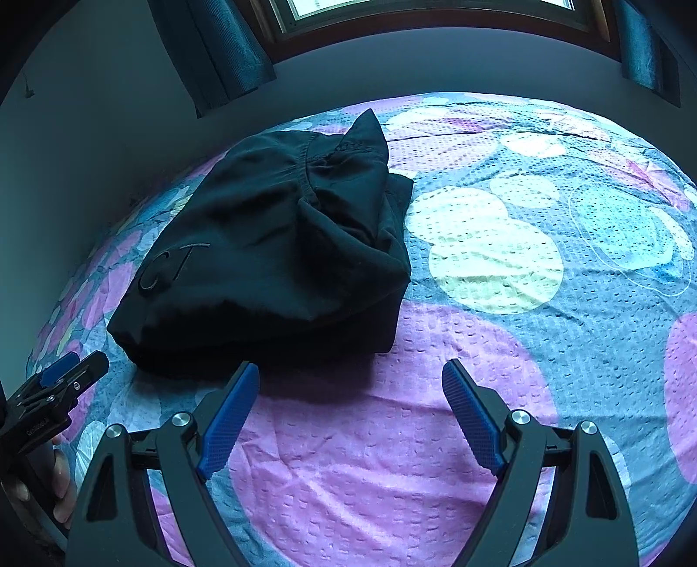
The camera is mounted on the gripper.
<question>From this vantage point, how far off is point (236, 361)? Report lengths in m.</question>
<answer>0.156 meters</answer>
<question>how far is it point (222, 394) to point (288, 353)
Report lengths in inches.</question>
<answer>2.5 inches</answer>
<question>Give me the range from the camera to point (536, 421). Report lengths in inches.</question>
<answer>2.4 inches</answer>
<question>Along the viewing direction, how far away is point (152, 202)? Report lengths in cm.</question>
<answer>57.6 centimeters</answer>
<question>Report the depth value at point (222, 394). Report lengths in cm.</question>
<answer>8.3 centimeters</answer>
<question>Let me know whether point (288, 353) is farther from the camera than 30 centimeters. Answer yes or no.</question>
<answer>no</answer>
